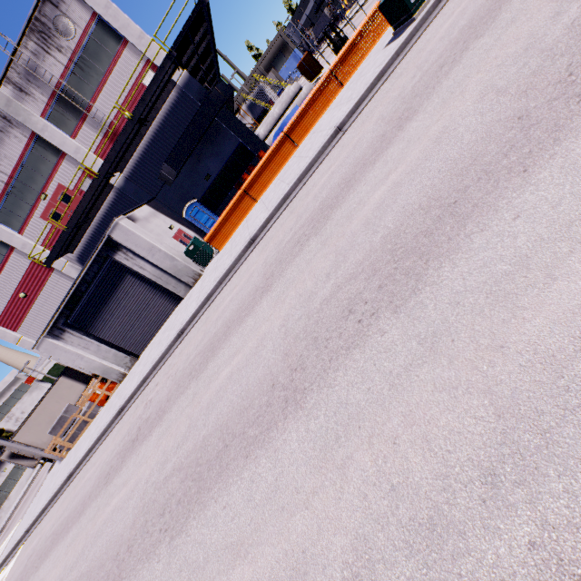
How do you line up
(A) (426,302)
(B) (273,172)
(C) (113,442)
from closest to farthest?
(A) (426,302)
(C) (113,442)
(B) (273,172)

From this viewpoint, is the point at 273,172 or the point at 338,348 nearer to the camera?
the point at 338,348

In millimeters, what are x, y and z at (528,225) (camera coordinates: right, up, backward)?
(2256, 614, -2750)

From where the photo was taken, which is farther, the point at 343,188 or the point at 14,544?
the point at 14,544

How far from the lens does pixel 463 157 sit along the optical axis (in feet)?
13.4

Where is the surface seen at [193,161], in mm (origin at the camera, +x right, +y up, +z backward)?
(-6937, 9282, -20844)

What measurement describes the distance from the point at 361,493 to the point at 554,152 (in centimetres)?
385

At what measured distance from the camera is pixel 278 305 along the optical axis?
6.33m

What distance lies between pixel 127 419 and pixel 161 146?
1748cm

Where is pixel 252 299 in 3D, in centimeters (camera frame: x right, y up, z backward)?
(-103, -23, -791)

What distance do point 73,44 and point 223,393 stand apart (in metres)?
23.2

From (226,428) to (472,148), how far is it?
231 inches

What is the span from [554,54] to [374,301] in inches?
157

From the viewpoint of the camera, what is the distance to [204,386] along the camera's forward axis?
7145 mm

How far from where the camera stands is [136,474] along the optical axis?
24.6ft

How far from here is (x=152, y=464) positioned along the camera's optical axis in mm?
6992

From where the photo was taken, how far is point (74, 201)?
20.5 meters

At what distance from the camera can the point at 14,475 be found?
3809cm

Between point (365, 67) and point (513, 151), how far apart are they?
1143cm

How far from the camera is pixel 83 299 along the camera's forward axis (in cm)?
1593

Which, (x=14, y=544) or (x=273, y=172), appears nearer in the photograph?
(x=273, y=172)

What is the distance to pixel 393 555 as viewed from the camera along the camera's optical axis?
215 cm

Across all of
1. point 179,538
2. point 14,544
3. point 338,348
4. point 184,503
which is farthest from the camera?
point 14,544
